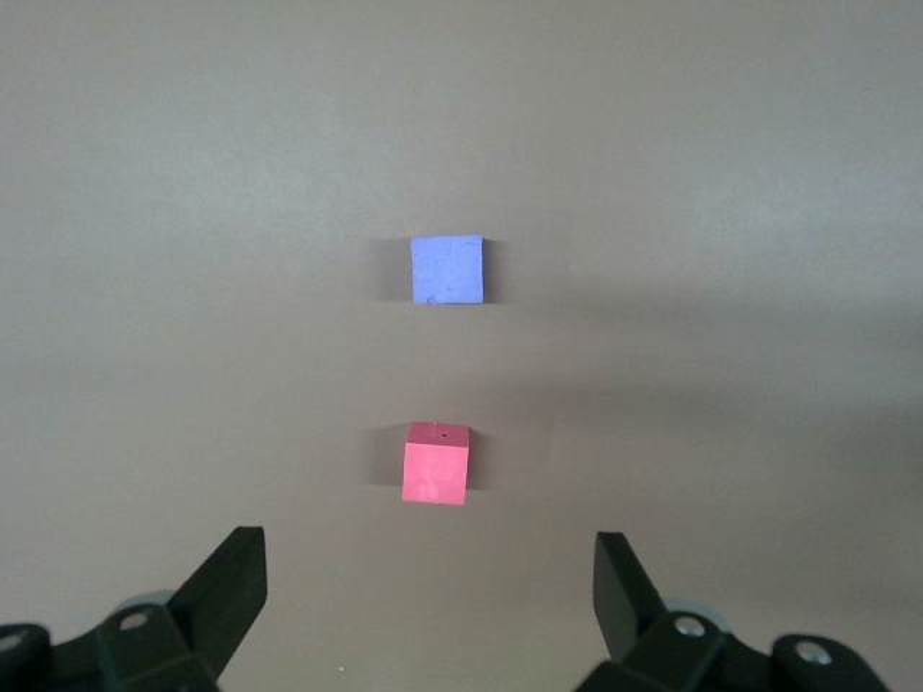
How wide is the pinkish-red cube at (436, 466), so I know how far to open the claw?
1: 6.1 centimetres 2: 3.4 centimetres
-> 1
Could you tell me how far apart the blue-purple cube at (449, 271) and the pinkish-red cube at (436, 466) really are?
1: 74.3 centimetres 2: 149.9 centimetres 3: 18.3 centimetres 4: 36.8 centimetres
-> 3
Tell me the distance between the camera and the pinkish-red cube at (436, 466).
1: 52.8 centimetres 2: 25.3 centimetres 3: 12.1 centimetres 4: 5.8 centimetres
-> 1
